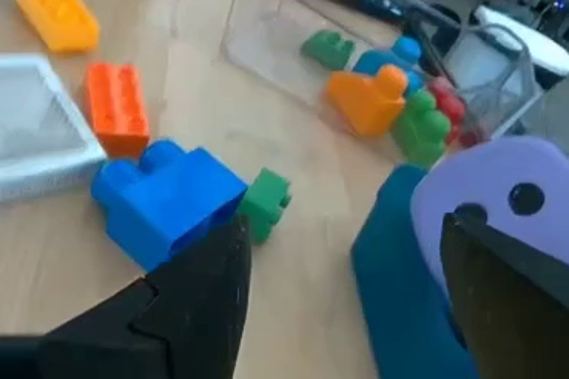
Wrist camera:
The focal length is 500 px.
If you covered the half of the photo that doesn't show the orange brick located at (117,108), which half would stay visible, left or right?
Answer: Left
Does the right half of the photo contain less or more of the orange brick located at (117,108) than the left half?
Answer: Less
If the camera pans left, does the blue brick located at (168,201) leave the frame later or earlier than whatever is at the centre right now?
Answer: Later
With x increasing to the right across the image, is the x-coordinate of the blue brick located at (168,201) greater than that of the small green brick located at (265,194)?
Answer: No
